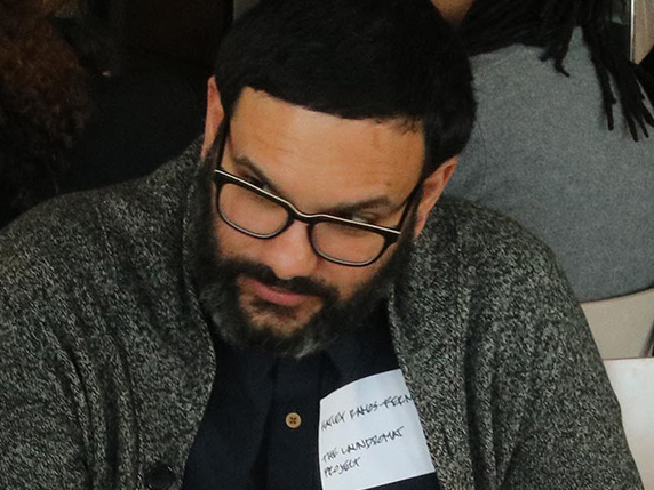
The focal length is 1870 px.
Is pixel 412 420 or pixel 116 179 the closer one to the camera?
pixel 412 420

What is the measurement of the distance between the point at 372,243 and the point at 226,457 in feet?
0.86

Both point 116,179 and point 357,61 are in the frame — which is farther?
point 116,179

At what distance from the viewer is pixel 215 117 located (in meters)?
1.84

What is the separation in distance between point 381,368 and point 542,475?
0.20 m

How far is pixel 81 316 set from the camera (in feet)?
5.87

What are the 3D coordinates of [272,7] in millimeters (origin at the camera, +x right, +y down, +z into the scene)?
(-53, -226, 1788)

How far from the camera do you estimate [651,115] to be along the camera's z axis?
298cm

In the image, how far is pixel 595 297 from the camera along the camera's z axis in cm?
289

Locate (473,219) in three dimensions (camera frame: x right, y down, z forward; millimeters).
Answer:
(156, -26, 2005)

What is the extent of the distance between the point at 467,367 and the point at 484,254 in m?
0.12

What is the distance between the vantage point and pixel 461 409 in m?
1.89

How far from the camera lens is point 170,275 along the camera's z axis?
1838 mm

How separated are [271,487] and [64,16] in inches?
65.0

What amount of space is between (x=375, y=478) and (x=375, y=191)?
31 centimetres

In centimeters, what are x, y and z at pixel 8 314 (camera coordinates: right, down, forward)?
(-30, 7, 177)

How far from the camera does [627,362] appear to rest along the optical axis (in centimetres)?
225

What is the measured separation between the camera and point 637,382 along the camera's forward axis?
2251 mm

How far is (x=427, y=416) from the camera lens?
1.87m

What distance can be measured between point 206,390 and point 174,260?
0.44ft
